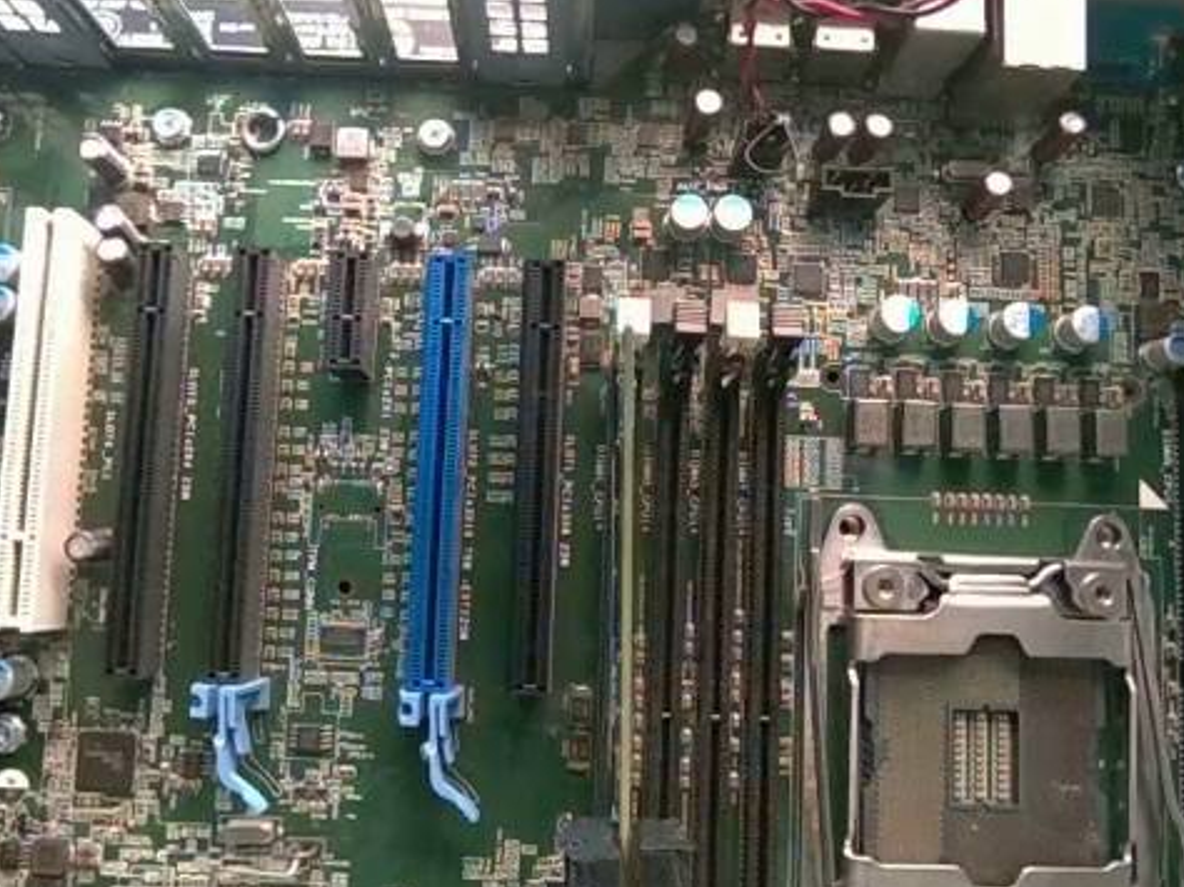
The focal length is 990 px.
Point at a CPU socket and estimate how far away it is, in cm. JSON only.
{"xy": [992, 735], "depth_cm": 20.7}
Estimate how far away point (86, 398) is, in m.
0.210
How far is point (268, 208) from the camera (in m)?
0.217
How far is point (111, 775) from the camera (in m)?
0.203
